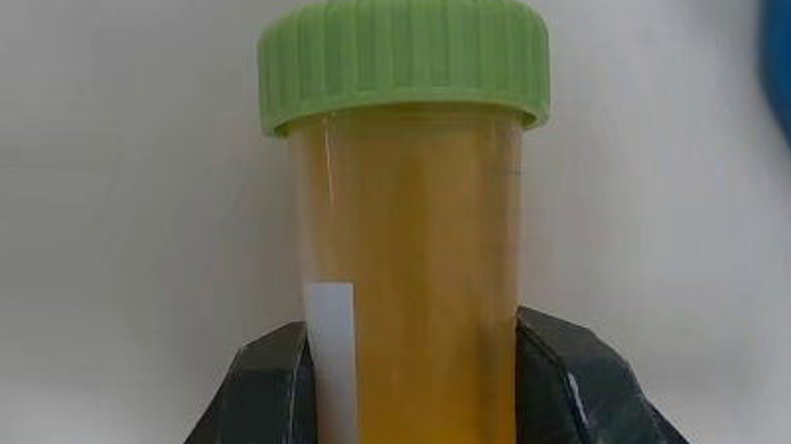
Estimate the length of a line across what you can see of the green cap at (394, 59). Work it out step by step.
True span ≈ 3.2 cm
Endpoints: (260, 65), (547, 54)
Span in pixels = √((547 - 260)² + (65 - 54)²) = 287 px
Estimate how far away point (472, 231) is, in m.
0.08
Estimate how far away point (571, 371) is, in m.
0.08
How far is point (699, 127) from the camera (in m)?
0.11
